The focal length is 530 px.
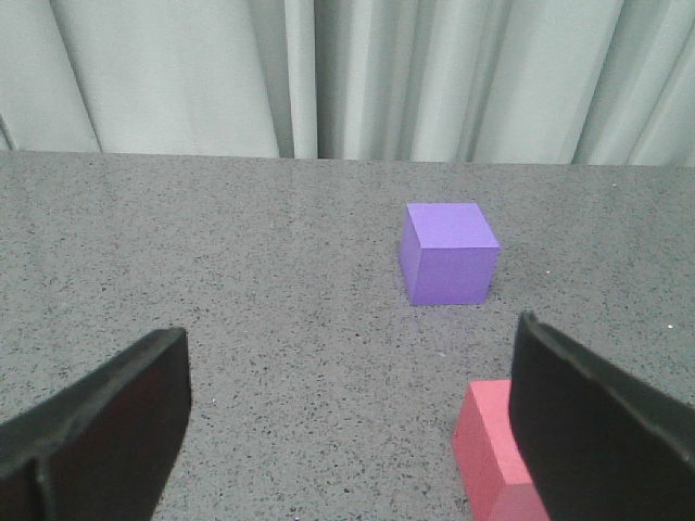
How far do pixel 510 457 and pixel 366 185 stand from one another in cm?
35.9

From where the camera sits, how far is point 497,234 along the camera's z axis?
20.37 inches

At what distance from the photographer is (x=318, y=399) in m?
0.354

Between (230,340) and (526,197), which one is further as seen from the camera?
(526,197)

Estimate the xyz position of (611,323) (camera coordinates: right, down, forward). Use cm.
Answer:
(21.0, 7.0, 42.7)

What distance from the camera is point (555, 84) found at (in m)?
0.590

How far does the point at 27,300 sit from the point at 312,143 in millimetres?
329

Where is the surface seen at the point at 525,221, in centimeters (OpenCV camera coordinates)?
(17.8, -1.5, 53.7)

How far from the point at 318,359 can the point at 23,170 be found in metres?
0.396

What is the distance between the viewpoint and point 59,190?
534mm

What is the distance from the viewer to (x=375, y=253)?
0.483 meters

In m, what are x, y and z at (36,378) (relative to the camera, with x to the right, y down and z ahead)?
(-0.207, 0.094, 0.356)

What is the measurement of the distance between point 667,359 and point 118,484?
425 millimetres

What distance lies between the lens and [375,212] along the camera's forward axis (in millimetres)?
536

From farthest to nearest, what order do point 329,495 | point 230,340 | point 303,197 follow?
1. point 303,197
2. point 230,340
3. point 329,495

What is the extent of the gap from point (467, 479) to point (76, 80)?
52.7 centimetres

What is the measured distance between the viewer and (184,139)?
599mm

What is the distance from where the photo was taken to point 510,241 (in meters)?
0.509

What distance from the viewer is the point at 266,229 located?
502mm

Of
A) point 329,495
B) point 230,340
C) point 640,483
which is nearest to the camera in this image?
point 640,483

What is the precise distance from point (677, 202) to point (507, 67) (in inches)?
9.26

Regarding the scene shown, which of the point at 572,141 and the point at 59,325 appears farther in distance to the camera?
the point at 572,141

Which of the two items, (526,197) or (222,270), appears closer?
(222,270)
